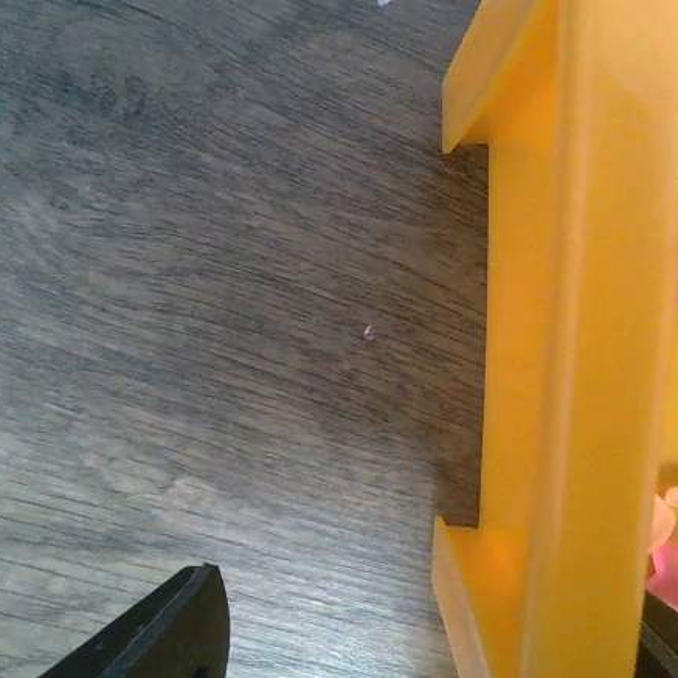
shift to point the fingers at the orange three-part plastic bin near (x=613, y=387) (inches; count right and down as positive) = 1, -2
